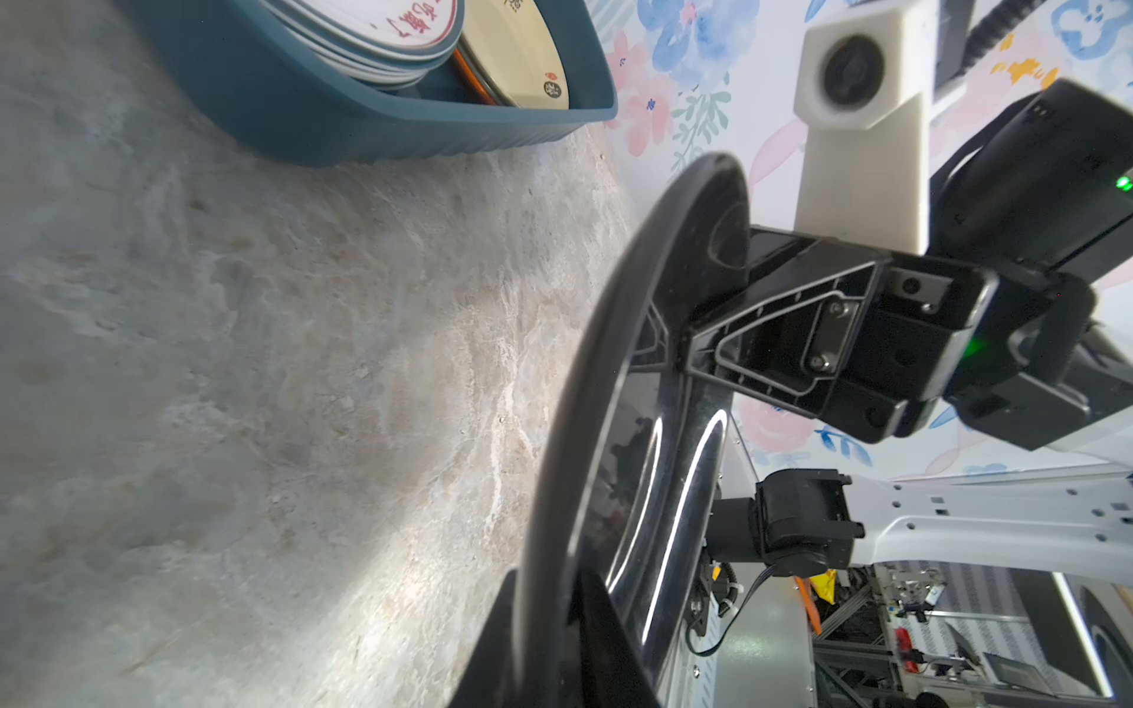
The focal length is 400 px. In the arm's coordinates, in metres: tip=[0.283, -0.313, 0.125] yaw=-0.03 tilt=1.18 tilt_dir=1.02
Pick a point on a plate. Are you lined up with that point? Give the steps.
Plate: pixel (505, 35)
Spot straight below the gripper: (341, 580)
Gap right in the picture ≈ 0.031 m
Gap up in the picture ≈ 0.387 m
Picture right, in the arm's axes = (cos(yaw), sin(yaw)) = (cos(-0.03), sin(-0.03)) = (1.000, -0.030)
Picture up, in the arm's axes = (-sin(yaw), cos(yaw)) = (0.030, 1.000)
Move = gap right × picture right + gap up × picture up = 0.031 × (1.000, -0.030) + 0.387 × (0.030, 1.000) = (0.043, 0.386) m
New position = tip + move = (0.283, -0.313) + (0.043, 0.386) = (0.326, 0.073) m
Distance to move = √(0.043² + 0.386²) = 0.388 m
Lined up (within 0.02 m)? 0.388 ≥ 0.02, so no
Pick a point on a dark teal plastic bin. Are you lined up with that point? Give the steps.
Dark teal plastic bin: pixel (285, 104)
Spot straight below the gripper: (341, 580)
Gap right in the picture ≈ -0.077 m
Gap up in the picture ≈ 0.139 m
Picture right, in the arm's axes = (cos(yaw), sin(yaw)) = (cos(-0.03), sin(-0.03)) = (1.000, -0.030)
Picture up, in the arm's axes = (-sin(yaw), cos(yaw)) = (0.030, 1.000)
Move = gap right × picture right + gap up × picture up = -0.077 × (1.000, -0.030) + 0.139 × (0.030, 1.000) = (-0.073, 0.141) m
New position = tip + move = (0.283, -0.313) + (-0.073, 0.141) = (0.210, -0.172) m
Distance to move = √((-0.073)² + 0.141²) = 0.159 m
Lined up (within 0.02 m)? 0.159 ≥ 0.02, so no
